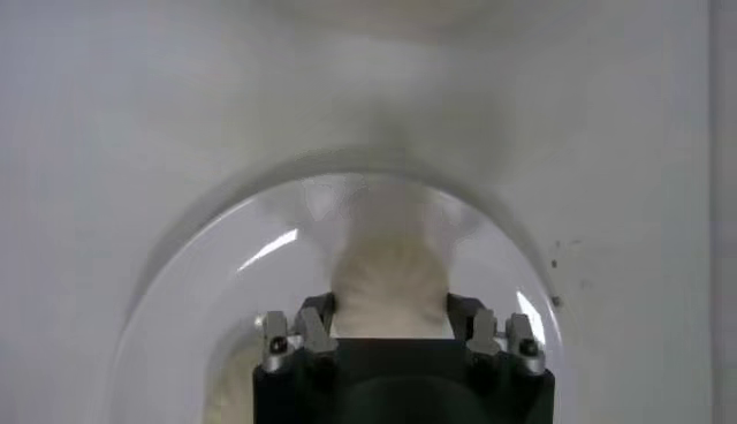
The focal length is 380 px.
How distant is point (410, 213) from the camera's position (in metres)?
0.294

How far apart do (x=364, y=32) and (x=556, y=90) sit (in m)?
0.174

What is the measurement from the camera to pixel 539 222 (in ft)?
1.064

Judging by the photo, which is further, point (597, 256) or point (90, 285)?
point (597, 256)

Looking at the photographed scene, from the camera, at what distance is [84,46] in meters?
0.276

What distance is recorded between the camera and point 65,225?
27.2 centimetres

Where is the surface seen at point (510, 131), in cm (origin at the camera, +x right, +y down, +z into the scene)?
(11.8, -7.0, 32.1)

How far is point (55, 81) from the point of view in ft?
0.895

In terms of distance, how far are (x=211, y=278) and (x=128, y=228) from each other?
0.239 feet

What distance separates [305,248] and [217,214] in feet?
0.236

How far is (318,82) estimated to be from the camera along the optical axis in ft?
0.978

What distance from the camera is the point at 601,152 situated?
1.096ft

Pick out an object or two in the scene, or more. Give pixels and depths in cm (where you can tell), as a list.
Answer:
- plate [184, 311]: 27.1 cm
- baozi [388, 286]

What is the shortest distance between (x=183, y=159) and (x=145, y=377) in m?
0.160

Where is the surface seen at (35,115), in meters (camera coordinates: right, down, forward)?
(-0.244, -0.071, 0.270)

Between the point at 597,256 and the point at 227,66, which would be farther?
the point at 597,256

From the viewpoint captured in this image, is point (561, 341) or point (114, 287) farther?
point (561, 341)

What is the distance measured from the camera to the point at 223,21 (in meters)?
0.289
